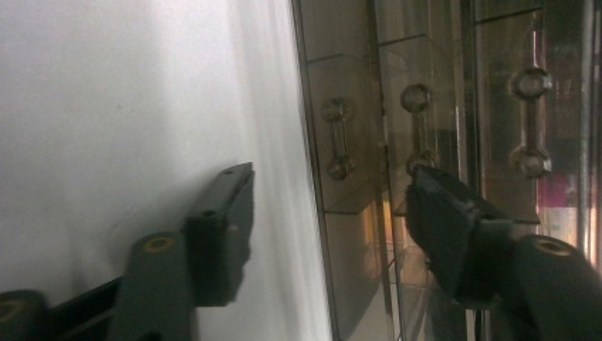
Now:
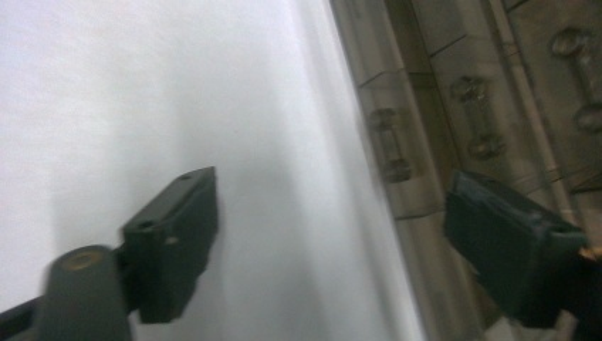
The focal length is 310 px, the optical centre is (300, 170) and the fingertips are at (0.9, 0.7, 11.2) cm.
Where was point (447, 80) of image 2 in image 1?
[394, 79]
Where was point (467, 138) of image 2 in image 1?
[407, 152]
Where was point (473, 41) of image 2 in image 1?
[430, 45]
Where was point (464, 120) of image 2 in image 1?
[409, 132]
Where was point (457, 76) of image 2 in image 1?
[411, 81]
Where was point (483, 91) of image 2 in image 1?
[432, 105]
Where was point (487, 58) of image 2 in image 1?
[439, 70]
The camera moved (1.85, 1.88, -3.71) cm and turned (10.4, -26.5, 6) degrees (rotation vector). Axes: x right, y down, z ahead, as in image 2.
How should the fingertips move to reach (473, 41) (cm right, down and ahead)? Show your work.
Same point in image 1: (430, 45)
Lens distortion: small
Without the rotation = (430, 45) rotated by (-10.4, 26.5, -6) degrees = (620, 49)
Disparity in x = 620 − 473 = 147 px
Pixels from centre = 620 − 300 = 320 px
Depth = (focal length × move right − pixels from centre × move ahead) / disparity = (310 × 1.85 − 320 × (-3.71)) / 147 = (573.5 − (-1187.2)) / 147 = 1760.7 / 147 = 12.0 cm
Right of the camera = (x − centre x) × depth / focal length = (473 − 300) × 12.0 / 310 = 6.7 cm
Down from the camera = (y − centre y) × depth / focal length = (41 − 170) × 12.0 / 310 = -5.0 cm
From the fingertips = (right, down, depth) − fingertips = (6.7, -5.0, 12.0) − (0.9, 0.7, 11.2) = (5.8, -5.7, 0.8) cm
Is that point where the fingertips would close? no
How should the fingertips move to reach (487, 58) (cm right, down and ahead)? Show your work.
Same point in image 1: (439, 70)
Lens distortion: small
Without the rotation = (439, 70) rotated by (-10.4, 26.5, -6) degrees = (645, 75)
Disparity in x = 645 − 487 = 158 px
Pixels from centre = 645 − 300 = 345 px
Depth = (focal length × move right − pixels from centre × move ahead) / disparity = (310 × 1.85 − 345 × (-3.71)) / 158 = (573.5 − (-1279.95)) / 158 = 1853.45 / 158 = 11.7 cm
Right of the camera = (x − centre x) × depth / focal length = (487 − 300) × 11.7 / 310 = 7.1 cm
Down from the camera = (y − centre y) × depth / focal length = (58 − 170) × 11.7 / 310 = -4.2 cm
From the fingertips = (right, down, depth) − fingertips = (7.1, -4.2, 11.7) − (0.9, 0.7, 11.2) = (6.2, -4.9, 0.5) cm
Is that point where the fingertips would close? no
